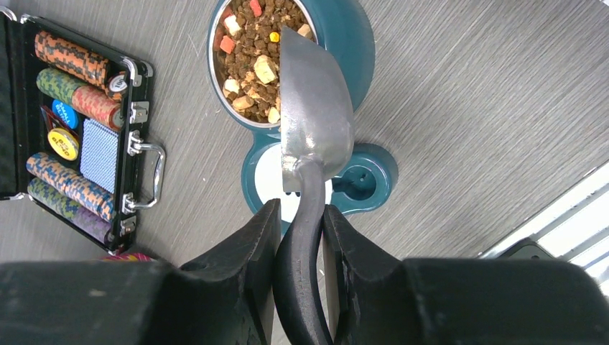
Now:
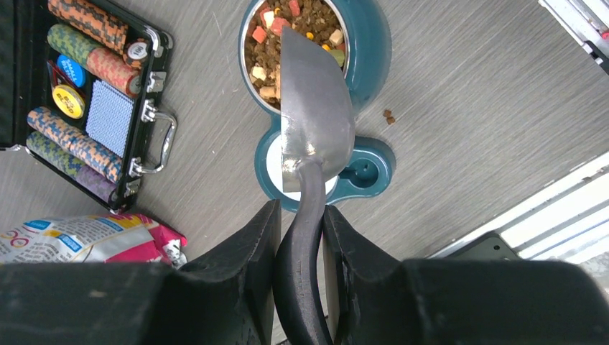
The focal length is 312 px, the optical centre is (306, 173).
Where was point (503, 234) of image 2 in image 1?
[540, 241]
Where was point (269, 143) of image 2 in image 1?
[256, 160]
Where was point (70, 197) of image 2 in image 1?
[75, 241]
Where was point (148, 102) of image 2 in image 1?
[132, 134]
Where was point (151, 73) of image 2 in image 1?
[132, 103]
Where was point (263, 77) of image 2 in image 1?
[236, 89]
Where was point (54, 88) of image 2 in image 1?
[49, 132]
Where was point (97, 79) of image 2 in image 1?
[85, 118]
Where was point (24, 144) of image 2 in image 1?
[25, 191]
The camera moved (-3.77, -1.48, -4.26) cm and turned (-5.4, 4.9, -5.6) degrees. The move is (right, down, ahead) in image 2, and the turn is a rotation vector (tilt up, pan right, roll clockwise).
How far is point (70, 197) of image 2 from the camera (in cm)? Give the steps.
Match in image 1: (75, 241)
Lens distortion: small
With the camera's turn undone = (75, 241) rotated by (5.4, -4.9, 5.6) degrees = (30, 189)
Shift in x = 30 - 70 = -40 px
Pixels from centre = 30 - 306 = -276 px
Depth = (focal length × move right - pixels from centre × move ahead) / shift = (312 × (-3.77) - (-276) × (-4.26)) / (-40) = (-1176.24 - 1175.76) / (-40) = -2352 / (-40) = 58.8 cm
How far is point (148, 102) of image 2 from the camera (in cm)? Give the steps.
Match in image 1: (132, 134)
Lens distortion: small
With the camera's turn undone = (132, 134) rotated by (5.4, -4.9, 5.6) degrees = (98, 81)
Shift in x = 98 - 148 = -50 px
Pixels from centre = 98 - 306 = -208 px
Depth = (focal length × move right - pixels from centre × move ahead) / shift = (312 × (-3.77) - (-208) × (-4.26)) / (-50) = (-1176.24 - 886.08) / (-50) = -2062.32 / (-50) = 41.2 cm
